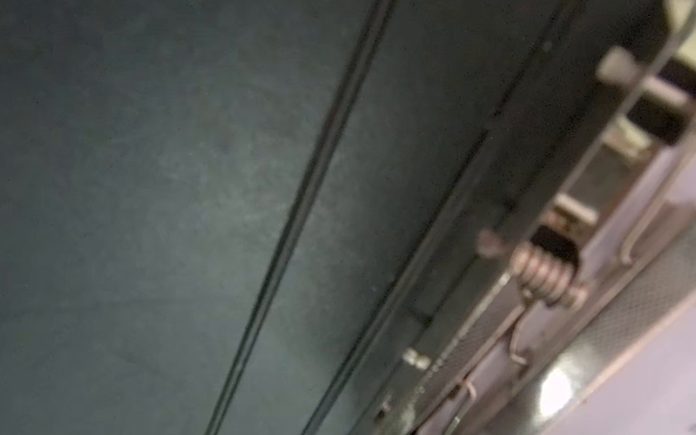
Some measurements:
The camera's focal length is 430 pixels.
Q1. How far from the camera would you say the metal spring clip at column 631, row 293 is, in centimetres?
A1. 6 cm

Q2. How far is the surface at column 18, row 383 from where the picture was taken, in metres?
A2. 0.11 m

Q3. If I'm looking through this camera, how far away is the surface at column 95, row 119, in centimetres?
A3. 7 cm

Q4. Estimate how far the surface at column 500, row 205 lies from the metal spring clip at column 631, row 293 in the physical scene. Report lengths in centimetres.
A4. 2 cm

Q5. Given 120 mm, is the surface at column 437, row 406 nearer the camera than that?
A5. Yes

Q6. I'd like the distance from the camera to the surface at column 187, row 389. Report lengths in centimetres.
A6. 9 cm

